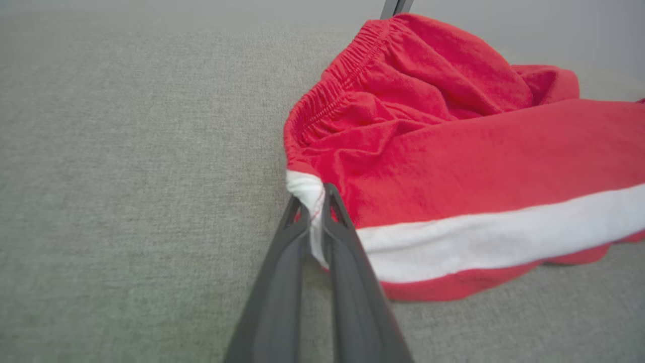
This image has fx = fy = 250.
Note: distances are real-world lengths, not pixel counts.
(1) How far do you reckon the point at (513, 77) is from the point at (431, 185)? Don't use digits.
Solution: thirteen centimetres
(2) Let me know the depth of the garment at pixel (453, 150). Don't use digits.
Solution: twelve centimetres
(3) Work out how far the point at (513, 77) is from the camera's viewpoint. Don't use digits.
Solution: seventeen centimetres
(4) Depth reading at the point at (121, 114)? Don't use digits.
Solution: fifteen centimetres
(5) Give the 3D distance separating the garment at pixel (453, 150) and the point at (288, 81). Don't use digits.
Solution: thirteen centimetres
